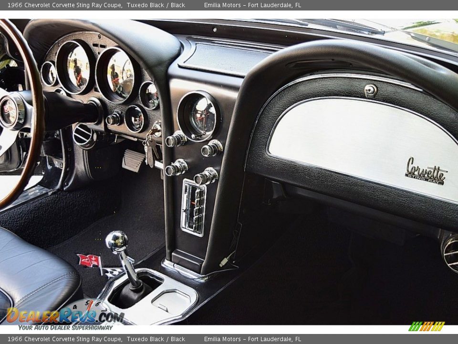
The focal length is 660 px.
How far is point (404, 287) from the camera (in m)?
2.232
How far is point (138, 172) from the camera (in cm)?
262.1
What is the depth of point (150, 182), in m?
2.617
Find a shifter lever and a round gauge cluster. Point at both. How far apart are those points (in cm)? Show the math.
Shifter lever: at (120, 250), depth ≈ 189.9 cm
Round gauge cluster: at (105, 77), depth ≈ 213.4 cm
Gap in the image plane ≈ 53.4 cm
Depth gap = 213.4 - 189.9 = 23.5 cm
Total distance = √(gap in the image plane² + depth gap²) = √(53.4² + 23.5²) = 58.3 cm
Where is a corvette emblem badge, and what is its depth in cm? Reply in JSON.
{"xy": [425, 173], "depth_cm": 158.5}
